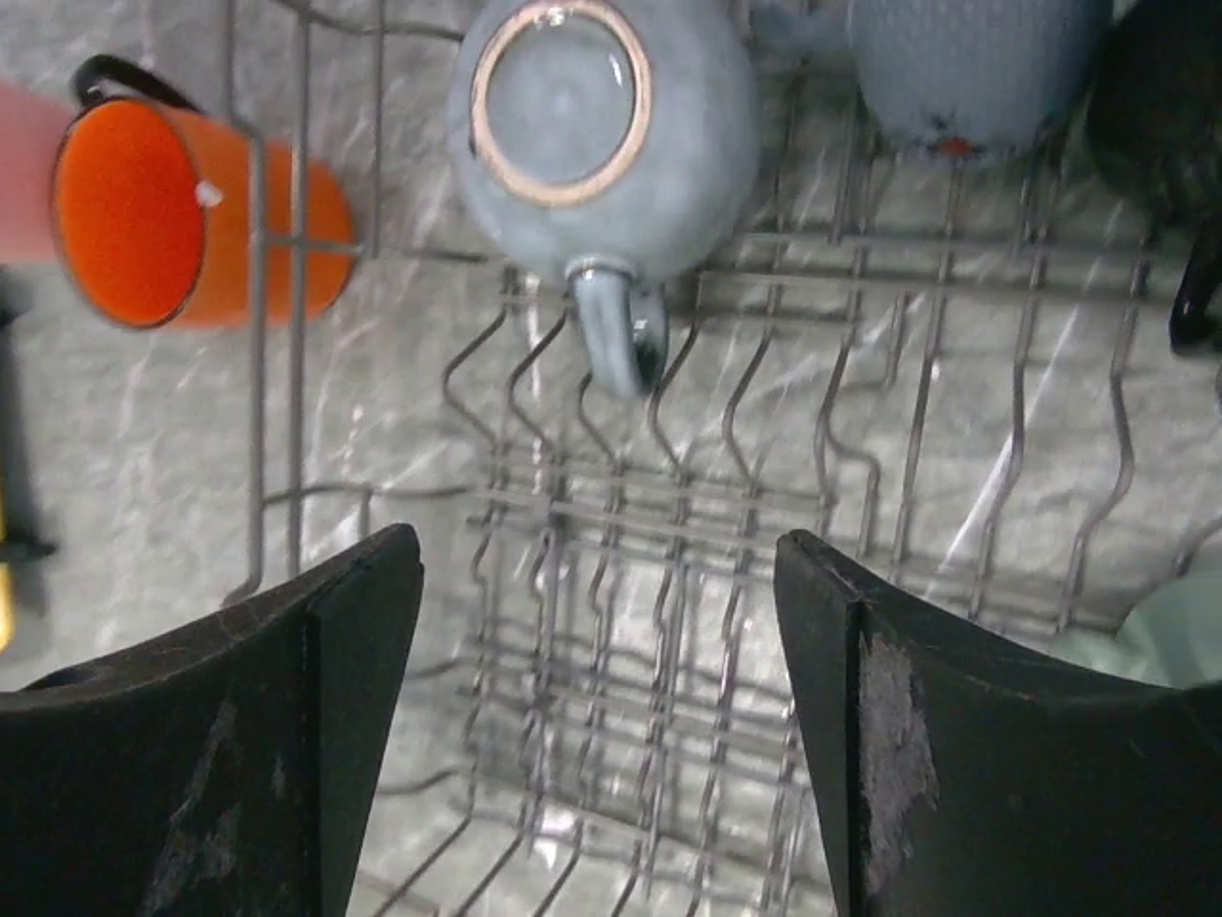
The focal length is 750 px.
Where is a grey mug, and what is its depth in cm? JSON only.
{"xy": [602, 115], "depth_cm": 20.0}
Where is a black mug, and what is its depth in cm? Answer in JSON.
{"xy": [1165, 96], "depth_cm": 18.8}
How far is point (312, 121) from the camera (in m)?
0.35
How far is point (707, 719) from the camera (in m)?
0.32
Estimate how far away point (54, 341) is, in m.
0.45
